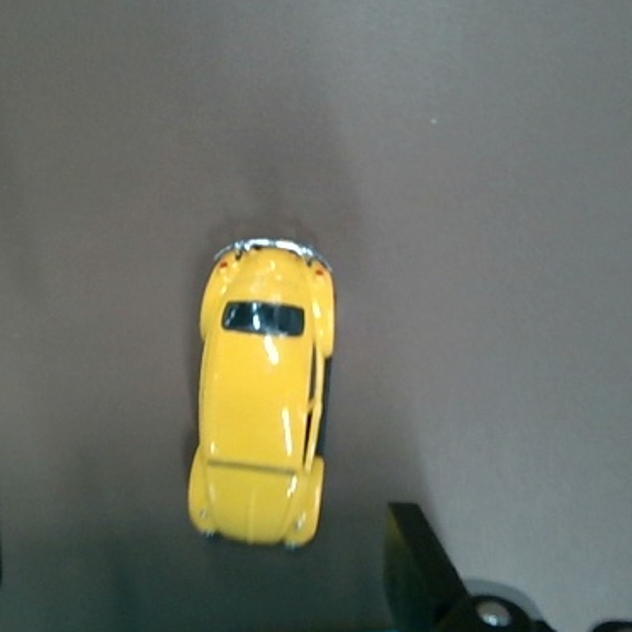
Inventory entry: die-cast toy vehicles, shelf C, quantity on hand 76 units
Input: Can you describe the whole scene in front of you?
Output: A yellow toy car with rounded fenders and a shiny bumper lies on a plain grey-brown surface, seen from above. A black mechanical part with a metal screw, likely part of my gripper, juts in at the bottom right. Soft shadows fall across the surface, and it gets darker toward the bottom left.
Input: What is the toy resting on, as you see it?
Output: The toy car is resting on a plain grey-brown surface.
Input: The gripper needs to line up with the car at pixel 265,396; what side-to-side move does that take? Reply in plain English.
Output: The left-right offset of the car at pixel 265,396 with respect to the end effector is 0.7 inches to the right.
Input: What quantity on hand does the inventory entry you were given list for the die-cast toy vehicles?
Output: The entry lists 76 units on hand.
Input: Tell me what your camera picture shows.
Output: It shows a yellow toy car from above on a plain surface, with a black mechanical part at the lower right edge.
